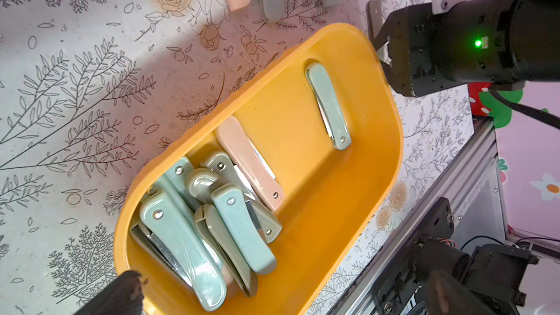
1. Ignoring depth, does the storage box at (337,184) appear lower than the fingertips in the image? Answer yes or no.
No.
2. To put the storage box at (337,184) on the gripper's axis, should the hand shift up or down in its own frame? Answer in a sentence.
You'd move down.
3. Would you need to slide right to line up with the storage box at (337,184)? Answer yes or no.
Yes.
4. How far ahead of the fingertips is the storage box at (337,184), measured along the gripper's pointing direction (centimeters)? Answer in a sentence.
That'd be 18.5 centimetres.
